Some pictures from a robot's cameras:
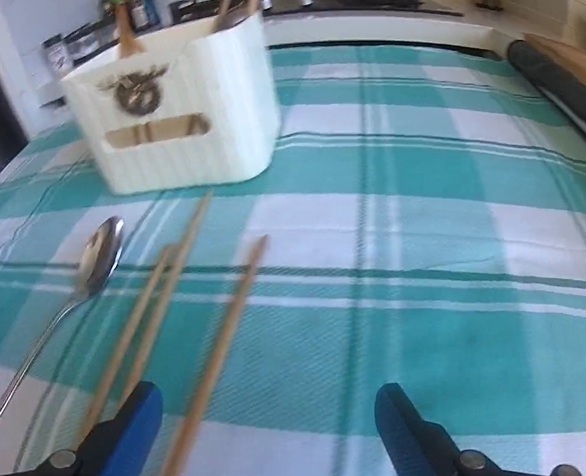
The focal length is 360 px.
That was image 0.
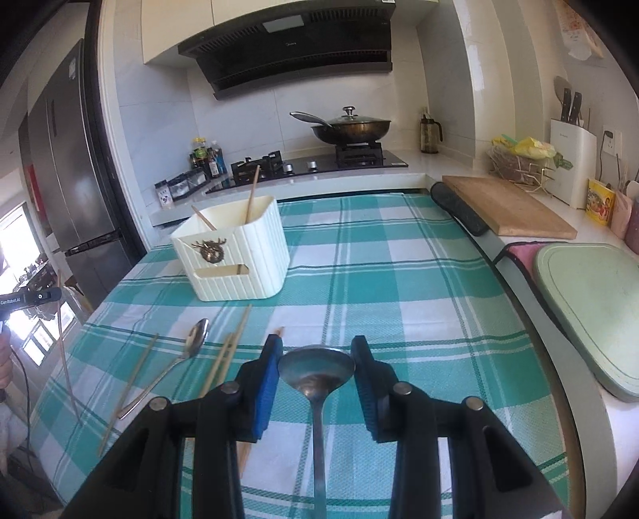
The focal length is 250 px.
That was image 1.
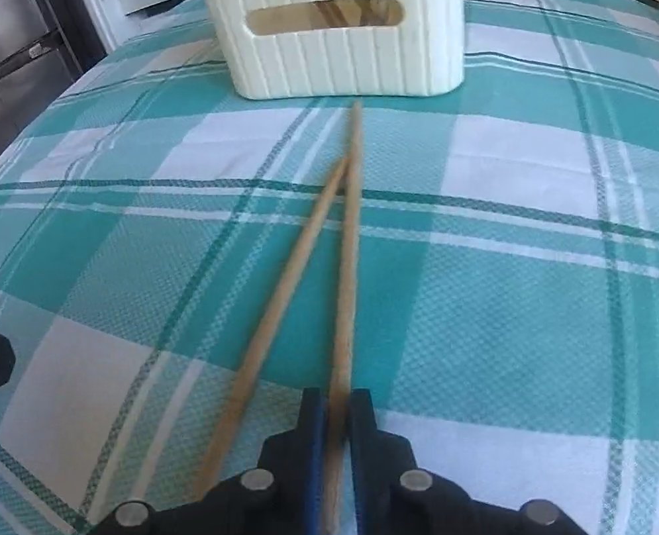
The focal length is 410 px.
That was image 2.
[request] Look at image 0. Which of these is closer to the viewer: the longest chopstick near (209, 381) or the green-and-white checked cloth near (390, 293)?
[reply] the longest chopstick
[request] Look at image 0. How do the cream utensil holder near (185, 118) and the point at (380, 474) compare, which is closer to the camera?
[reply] the point at (380, 474)
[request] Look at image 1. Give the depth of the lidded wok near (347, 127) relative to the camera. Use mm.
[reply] 748 mm
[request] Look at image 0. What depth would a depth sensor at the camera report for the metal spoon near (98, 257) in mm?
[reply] 224 mm
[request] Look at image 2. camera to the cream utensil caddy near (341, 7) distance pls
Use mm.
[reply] 198 mm
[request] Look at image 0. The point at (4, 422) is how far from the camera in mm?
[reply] 151 mm
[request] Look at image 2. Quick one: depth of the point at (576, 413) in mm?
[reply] 109 mm
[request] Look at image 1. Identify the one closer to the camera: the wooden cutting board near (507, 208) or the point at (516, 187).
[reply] the wooden cutting board near (507, 208)
